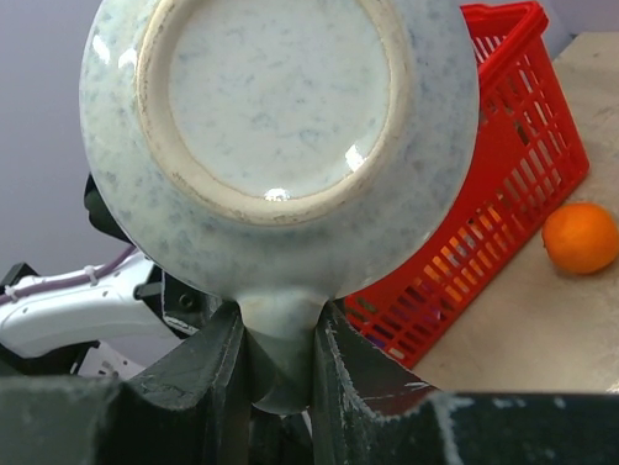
How far into the scene is point [100, 268], counting from the camera?
=> 394 millimeters.
What is the distance between the camera and point [116, 421]?
=> 33 millimeters.
is point [99, 73] behind point [148, 327] depth-wise
(Y/N)
=> N.
How far off is point [322, 100] from whoever took this picture?
=> 97 millimeters.
I'm wondering how far point [139, 46] is from point [99, 73].
=> 12 millimeters.
